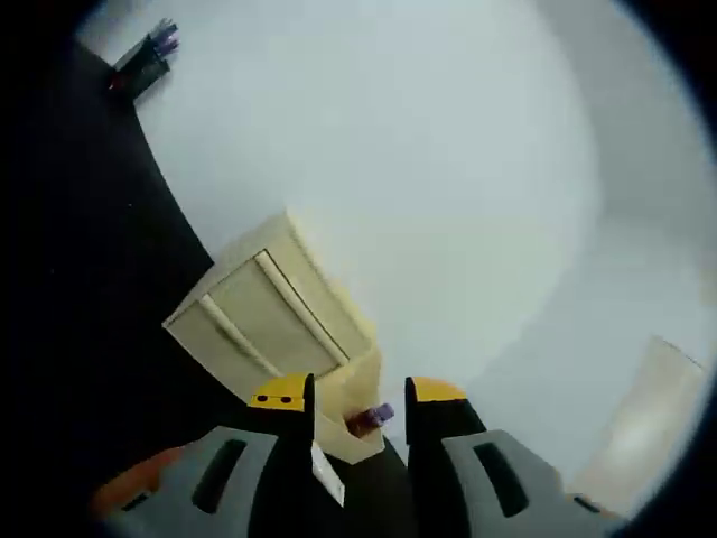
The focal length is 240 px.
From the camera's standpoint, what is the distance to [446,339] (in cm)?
58.1

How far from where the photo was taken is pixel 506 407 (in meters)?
0.544

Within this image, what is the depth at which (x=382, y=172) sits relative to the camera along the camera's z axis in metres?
0.395

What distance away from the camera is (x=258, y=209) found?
341 mm

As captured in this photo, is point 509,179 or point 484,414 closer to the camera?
point 509,179

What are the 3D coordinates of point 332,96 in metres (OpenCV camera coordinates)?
(-0.053, -0.291, 0.323)

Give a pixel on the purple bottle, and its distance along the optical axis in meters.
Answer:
[371, 417], 0.316 meters

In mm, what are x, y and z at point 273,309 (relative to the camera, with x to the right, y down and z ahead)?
(-70, 32, 176)

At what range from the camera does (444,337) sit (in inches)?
22.70

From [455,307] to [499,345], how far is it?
0.338 m

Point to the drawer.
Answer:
(348, 432)

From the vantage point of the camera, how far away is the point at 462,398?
7.4 cm

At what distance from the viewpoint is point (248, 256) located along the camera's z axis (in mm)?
164

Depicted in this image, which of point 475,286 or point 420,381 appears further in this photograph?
point 475,286

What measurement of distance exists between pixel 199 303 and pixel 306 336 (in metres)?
0.094

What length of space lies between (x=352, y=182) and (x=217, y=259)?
25.9 centimetres

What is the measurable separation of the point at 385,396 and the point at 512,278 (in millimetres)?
507

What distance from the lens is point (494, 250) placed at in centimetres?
55.8

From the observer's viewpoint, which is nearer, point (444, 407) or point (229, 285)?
point (444, 407)
